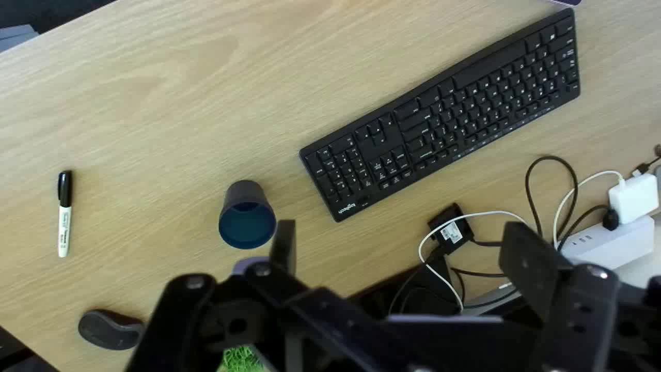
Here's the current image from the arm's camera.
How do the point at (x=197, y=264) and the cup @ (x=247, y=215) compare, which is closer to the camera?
cup @ (x=247, y=215)
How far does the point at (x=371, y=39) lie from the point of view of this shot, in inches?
20.1
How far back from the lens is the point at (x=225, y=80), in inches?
19.2
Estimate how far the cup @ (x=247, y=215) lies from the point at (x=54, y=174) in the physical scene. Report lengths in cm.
25.2
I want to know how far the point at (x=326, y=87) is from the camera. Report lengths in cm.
52.6
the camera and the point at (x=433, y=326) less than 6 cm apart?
no
